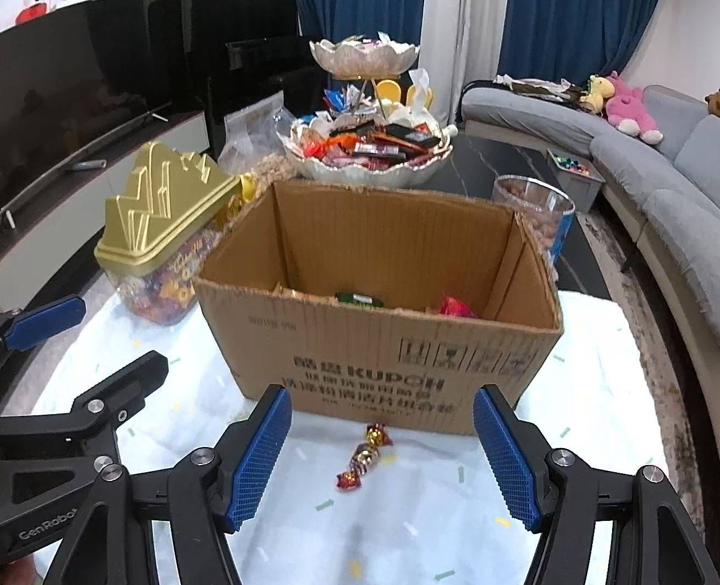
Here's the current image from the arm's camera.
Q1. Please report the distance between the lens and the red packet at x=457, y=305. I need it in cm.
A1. 31.3 centimetres.

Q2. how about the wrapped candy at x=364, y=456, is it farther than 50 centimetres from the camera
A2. Nope.

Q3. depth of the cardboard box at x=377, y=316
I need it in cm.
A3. 17.9 centimetres.

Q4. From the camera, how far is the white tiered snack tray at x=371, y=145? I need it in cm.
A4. 46.4 centimetres.

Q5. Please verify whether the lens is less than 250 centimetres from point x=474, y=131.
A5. Yep.

